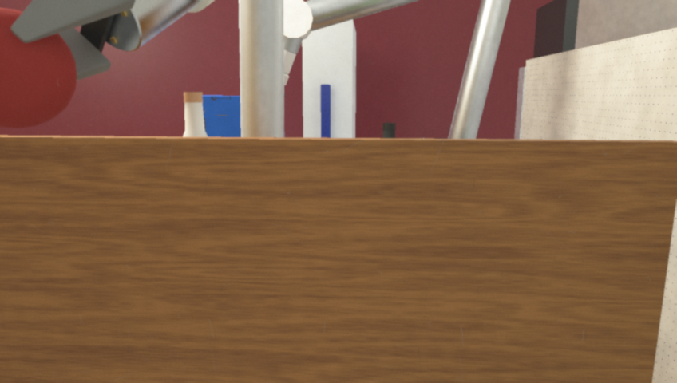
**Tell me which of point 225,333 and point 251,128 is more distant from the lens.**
point 251,128

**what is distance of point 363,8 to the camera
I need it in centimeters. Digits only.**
119.8

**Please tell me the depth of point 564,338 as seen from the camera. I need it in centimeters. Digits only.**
52.0

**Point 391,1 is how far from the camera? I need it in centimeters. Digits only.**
120.1

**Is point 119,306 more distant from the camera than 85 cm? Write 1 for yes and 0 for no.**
0

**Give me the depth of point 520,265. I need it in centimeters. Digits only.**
50.8

